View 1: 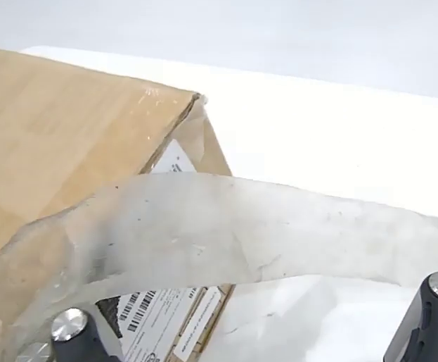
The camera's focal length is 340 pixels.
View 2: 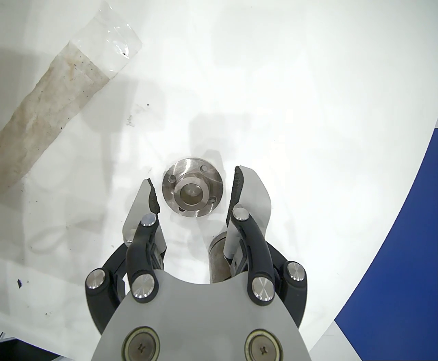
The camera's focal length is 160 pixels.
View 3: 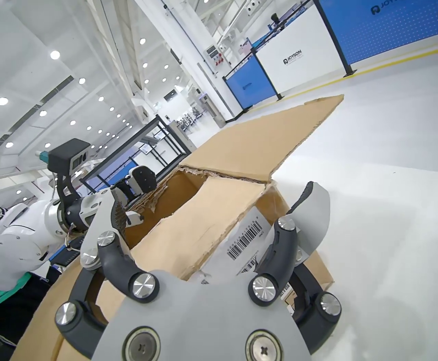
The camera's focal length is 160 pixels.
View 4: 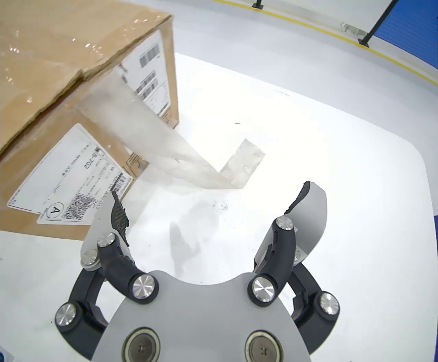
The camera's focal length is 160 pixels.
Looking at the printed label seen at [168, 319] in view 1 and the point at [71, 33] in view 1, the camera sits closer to the printed label seen at [168, 319] in view 1.
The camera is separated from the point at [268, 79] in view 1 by 39 cm.
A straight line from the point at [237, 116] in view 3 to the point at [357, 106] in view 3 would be 334 cm long.
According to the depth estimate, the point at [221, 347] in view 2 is 5 cm from the camera.
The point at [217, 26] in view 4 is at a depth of 171 cm.
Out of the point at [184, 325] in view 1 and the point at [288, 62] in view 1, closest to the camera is the point at [184, 325] in view 1.
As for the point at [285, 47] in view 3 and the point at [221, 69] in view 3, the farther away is the point at [221, 69] in view 3.
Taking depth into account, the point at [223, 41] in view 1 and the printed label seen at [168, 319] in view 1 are 156 cm apart.
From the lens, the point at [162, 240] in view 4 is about 23 cm away.
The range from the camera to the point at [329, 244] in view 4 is 24 cm.
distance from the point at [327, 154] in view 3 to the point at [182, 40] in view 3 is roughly 405 cm
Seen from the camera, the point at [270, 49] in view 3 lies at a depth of 290 cm.
